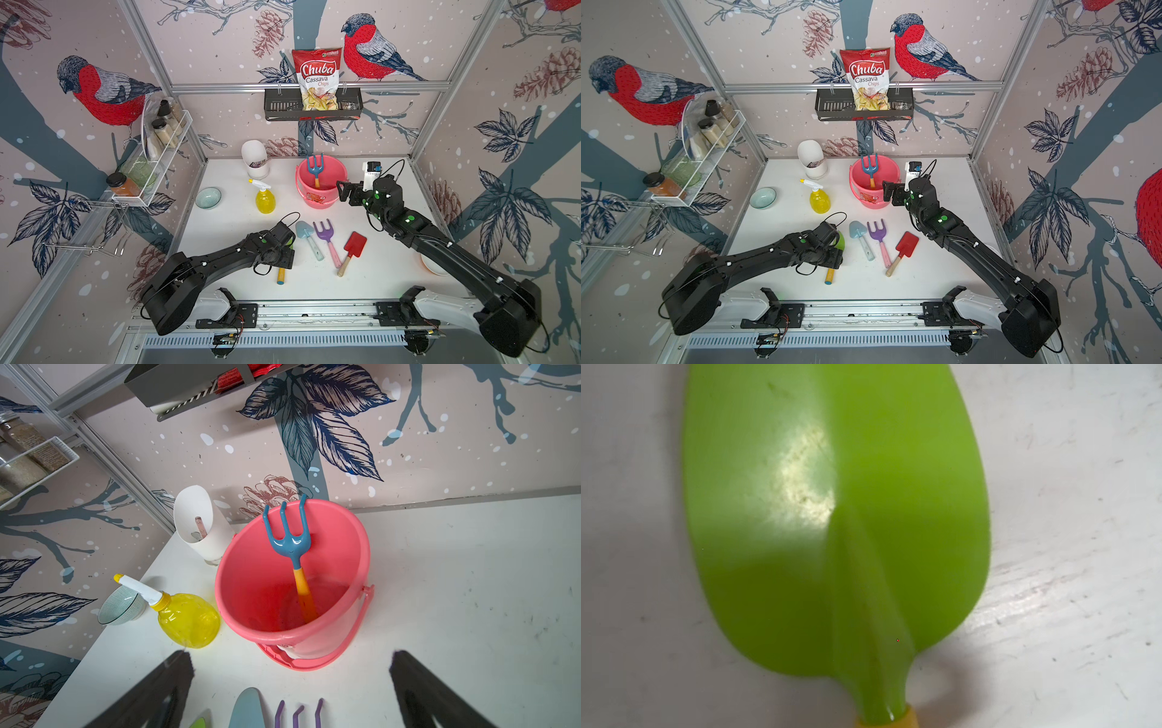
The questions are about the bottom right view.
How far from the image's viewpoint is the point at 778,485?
8.4cm

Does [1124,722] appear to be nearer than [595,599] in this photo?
No

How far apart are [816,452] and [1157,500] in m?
0.098

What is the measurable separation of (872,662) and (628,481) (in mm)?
71

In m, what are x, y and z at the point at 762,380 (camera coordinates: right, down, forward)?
(-0.022, -0.032, 0.078)

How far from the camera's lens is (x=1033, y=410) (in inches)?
3.63

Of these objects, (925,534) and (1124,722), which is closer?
(925,534)

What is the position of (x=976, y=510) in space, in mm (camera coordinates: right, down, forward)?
(26, -8, 88)

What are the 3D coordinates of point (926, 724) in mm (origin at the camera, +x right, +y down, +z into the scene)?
(18, 52, 111)

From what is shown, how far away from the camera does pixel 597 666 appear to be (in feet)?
0.322

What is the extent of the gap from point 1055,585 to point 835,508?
68 millimetres

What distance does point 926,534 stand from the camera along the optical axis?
0.292ft

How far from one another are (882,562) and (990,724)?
65 millimetres

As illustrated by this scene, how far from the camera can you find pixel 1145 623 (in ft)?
0.356

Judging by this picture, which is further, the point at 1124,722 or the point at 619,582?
the point at 1124,722

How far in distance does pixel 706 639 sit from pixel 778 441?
53 mm

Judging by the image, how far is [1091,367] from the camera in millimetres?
91

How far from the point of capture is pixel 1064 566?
103 mm

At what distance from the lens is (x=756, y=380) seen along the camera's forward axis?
78 mm

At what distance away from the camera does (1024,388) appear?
9.1 centimetres

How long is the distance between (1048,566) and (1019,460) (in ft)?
0.099
